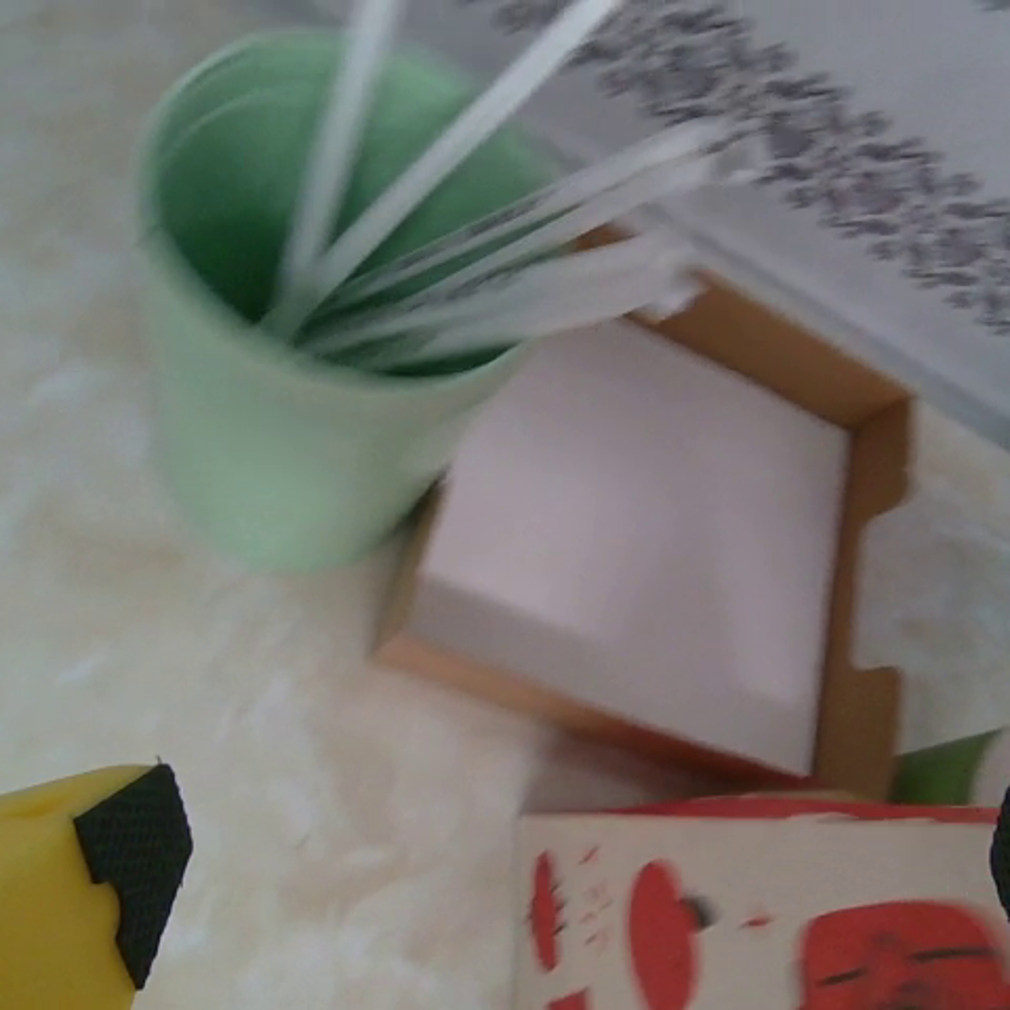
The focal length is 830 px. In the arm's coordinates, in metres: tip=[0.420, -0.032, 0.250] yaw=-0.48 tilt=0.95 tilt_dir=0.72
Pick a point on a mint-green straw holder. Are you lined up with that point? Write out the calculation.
Mint-green straw holder: at (261, 398)
Going straight down, the gripper lands at: (288, 848)
Gap right in the image ≈ -0.038 m
Gap up in the image ≈ 0.097 m
Image right, in the arm's axes = (cos(yaw), sin(yaw)) = (cos(-0.48), sin(-0.48)) = (0.887, -0.462)
Image up, in the arm's axes = (-sin(yaw), cos(yaw)) = (0.462, 0.887)
Move = gap right × image right + gap up × image up = -0.038 × (0.887, -0.462) + 0.097 × (0.462, 0.887) = (0.011, 0.104) m
Goal = tip + move = (0.420, -0.032) + (0.011, 0.104) = (0.431, 0.072) m
Length of the move = √(0.011² + 0.104²) = 0.105 m
Lined up (within 0.02 m)? 0.105 ≥ 0.02, so no
